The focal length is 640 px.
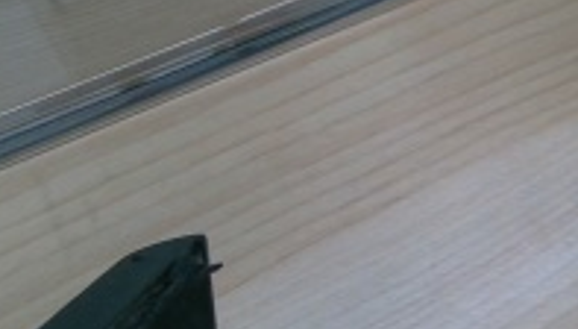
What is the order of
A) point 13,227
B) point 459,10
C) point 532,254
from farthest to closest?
1. point 459,10
2. point 13,227
3. point 532,254

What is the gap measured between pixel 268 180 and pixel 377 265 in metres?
0.038

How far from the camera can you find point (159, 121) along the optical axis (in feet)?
0.627

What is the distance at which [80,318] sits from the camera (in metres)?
0.077

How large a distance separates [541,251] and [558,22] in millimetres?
80

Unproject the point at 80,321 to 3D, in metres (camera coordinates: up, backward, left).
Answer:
(-0.018, -0.076, 0.023)

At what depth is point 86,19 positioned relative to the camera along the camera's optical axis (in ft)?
0.700

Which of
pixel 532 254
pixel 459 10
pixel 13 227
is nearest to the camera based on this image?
pixel 532 254

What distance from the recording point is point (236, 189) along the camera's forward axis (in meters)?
0.177

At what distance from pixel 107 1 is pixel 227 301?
0.353ft

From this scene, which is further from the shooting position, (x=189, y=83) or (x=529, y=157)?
(x=189, y=83)

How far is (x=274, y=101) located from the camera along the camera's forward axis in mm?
190

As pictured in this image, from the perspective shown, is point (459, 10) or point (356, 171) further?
point (459, 10)

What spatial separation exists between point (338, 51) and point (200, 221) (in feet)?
0.219

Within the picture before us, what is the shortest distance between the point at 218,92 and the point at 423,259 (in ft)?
0.255

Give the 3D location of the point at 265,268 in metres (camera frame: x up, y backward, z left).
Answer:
(-0.027, -0.165, 0.006)

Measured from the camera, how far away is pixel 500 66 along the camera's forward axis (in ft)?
0.621

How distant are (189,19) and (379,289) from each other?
0.105 meters

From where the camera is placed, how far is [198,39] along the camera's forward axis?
204 millimetres

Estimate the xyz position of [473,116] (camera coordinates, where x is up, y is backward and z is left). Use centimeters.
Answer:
(1.4, -18.1, -5.3)

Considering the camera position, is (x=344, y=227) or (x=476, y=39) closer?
(x=344, y=227)

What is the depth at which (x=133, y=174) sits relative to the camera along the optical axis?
18.3cm

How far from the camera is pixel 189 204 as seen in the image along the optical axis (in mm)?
176
